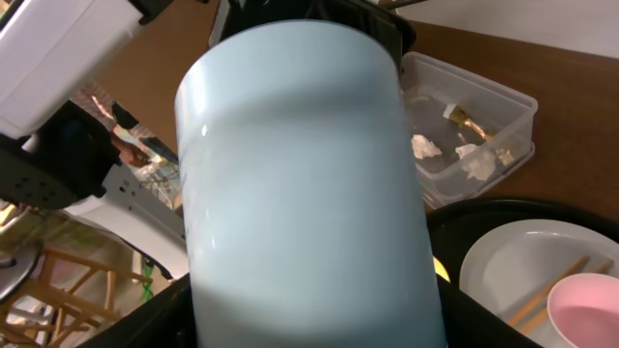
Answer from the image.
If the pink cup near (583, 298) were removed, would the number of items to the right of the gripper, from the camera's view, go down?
yes
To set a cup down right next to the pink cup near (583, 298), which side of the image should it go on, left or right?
right
